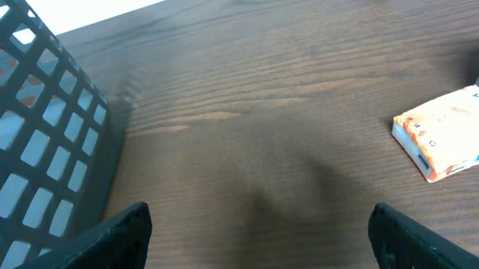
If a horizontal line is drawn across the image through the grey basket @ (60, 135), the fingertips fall below it.
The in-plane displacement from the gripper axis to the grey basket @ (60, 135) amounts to 6.3 inches left and 1.1 inches down.
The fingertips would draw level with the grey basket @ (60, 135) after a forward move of 4.5 inches.
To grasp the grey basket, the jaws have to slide left.
